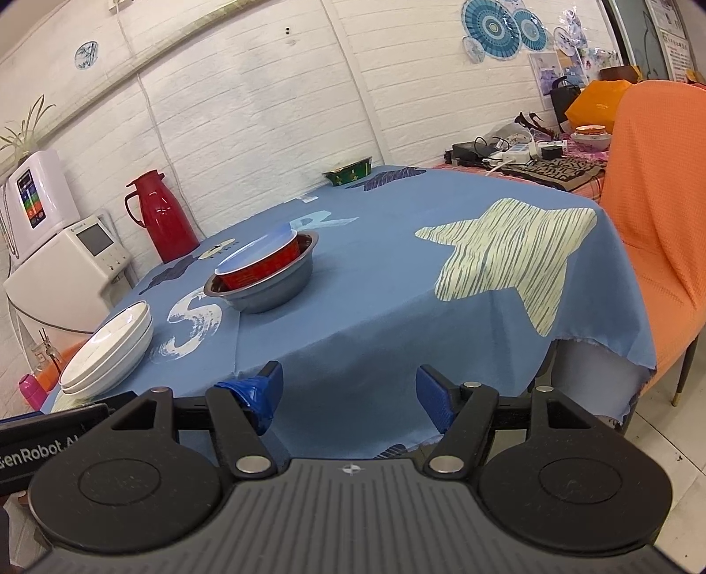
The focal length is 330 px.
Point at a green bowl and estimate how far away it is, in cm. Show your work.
Pixel: (347, 174)
Edges: (329, 180), (370, 165)
Size in the image = sqrt((370 - 329)^2 + (180 - 165)^2) = 44 px
True size ≈ 13.0 cm
Distance = focal length * true size / size in the image = 330 * 13.0 / 44 = 97.5 cm
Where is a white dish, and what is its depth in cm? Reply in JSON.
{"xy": [126, 365], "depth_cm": 30.6}
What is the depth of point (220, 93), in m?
0.869
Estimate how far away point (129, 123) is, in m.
0.812
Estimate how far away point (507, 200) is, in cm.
39.9
